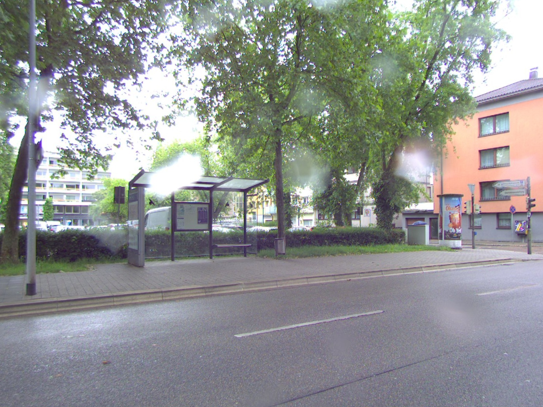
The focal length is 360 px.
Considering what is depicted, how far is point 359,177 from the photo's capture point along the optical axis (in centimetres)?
2962

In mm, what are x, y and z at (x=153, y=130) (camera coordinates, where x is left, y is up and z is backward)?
(4576, 2713, -13768)

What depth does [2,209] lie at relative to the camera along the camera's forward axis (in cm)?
1020

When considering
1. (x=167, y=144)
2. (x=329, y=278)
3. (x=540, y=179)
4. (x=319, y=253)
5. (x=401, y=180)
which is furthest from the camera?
(x=167, y=144)

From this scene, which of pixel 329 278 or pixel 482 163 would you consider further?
pixel 482 163

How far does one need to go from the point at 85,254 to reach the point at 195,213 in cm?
422

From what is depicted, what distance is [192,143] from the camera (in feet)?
140

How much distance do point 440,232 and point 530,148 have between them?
47.7 ft

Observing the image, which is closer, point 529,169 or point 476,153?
point 529,169

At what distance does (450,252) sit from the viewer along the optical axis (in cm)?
1634

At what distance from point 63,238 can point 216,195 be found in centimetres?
3427

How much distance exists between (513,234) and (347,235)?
20044 millimetres

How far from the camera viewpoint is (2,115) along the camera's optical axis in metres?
19.8

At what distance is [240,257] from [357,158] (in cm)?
2064

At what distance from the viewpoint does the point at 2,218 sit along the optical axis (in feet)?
33.4

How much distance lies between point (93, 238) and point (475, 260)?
47.5 ft

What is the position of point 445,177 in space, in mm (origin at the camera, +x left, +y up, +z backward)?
(-16636, 2429, -36414)

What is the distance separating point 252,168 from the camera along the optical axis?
18530mm

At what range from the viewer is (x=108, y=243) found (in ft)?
42.9

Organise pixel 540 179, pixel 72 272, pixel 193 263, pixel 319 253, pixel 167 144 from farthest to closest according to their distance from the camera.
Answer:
1. pixel 167 144
2. pixel 540 179
3. pixel 319 253
4. pixel 193 263
5. pixel 72 272

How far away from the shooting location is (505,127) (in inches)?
1284

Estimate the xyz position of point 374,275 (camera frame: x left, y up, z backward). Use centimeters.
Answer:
(-293, -201, -1065)
